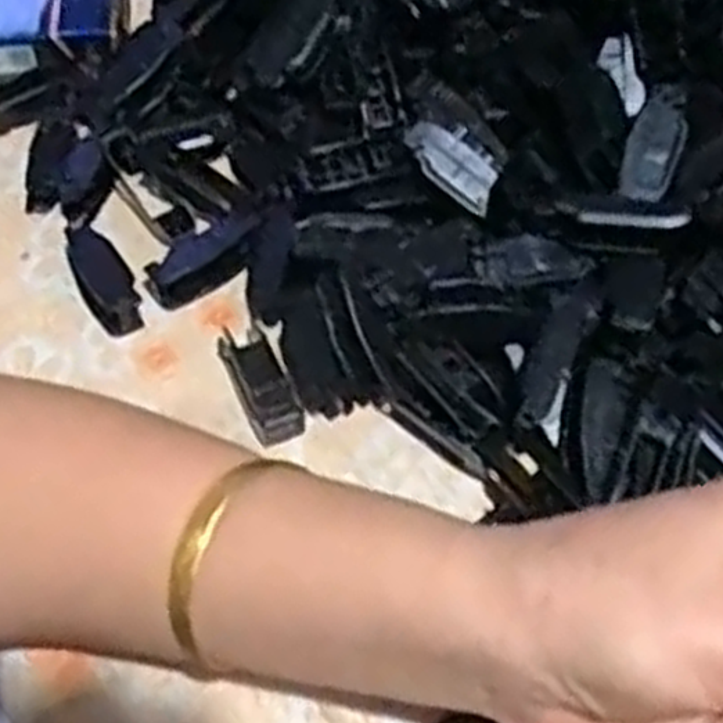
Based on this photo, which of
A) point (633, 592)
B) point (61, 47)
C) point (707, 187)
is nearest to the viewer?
point (633, 592)

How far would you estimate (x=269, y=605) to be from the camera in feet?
0.906

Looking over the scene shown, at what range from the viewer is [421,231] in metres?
0.398

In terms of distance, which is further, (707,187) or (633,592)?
(707,187)

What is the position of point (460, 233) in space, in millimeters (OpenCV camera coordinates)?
(35, -46, 390)

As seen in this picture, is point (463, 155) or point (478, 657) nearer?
point (478, 657)

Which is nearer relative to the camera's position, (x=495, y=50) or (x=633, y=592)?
(x=633, y=592)

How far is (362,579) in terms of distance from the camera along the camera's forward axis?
27.0 centimetres

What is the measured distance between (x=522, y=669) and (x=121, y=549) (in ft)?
0.379

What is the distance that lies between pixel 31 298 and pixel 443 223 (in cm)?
16.2

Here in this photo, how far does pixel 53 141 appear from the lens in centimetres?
46.3

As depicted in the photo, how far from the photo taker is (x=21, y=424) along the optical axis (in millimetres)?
316

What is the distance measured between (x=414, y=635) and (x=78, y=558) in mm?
99

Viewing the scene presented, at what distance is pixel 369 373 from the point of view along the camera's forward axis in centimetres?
38.9

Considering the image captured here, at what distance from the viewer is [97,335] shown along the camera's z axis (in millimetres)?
414

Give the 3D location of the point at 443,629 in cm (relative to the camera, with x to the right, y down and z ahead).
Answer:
(1.9, 6.1, 25.9)

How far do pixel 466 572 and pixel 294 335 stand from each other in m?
0.160

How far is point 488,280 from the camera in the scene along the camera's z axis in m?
0.377

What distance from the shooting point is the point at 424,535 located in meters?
0.270

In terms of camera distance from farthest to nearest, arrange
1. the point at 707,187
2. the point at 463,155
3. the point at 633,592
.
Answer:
the point at 463,155 → the point at 707,187 → the point at 633,592

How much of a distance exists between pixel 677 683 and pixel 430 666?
5.7 centimetres

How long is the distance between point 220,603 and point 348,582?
1.38 inches

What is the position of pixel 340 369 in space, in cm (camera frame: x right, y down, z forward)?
(-0.8, 0.2, 39.2)
